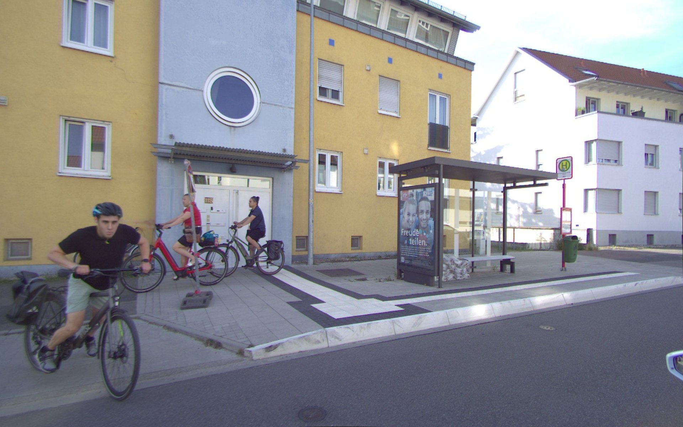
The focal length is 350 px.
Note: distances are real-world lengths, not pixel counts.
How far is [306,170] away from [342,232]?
2.47 metres

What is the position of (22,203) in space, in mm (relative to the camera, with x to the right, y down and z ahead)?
(-6903, -262, 7522)

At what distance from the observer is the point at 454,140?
14341mm

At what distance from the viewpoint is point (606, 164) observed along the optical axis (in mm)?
20655

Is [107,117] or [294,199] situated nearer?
[107,117]

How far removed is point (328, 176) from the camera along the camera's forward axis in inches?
454

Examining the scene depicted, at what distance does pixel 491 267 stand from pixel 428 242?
3393 millimetres

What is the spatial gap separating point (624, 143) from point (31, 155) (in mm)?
27334

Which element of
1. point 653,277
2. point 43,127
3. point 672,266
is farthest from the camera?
point 672,266

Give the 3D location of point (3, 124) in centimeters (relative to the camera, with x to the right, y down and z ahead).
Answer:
(-715, -185, 735)

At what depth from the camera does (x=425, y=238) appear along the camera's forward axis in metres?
7.42

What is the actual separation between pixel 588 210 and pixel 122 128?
75.9ft

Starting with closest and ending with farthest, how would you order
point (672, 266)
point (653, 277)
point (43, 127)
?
point (43, 127) → point (653, 277) → point (672, 266)

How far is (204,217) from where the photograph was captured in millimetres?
6747

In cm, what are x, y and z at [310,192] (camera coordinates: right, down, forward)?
(-105, -71, 1092)

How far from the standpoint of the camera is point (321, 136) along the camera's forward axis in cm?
1117

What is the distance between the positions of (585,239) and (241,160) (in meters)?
16.6

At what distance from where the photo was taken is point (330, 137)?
11339 millimetres

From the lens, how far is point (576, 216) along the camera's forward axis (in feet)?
69.3

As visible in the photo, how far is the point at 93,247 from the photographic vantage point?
3.17 meters

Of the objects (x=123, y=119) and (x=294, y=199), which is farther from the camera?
(x=294, y=199)

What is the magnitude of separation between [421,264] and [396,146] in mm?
6259

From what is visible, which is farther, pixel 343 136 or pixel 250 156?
pixel 343 136
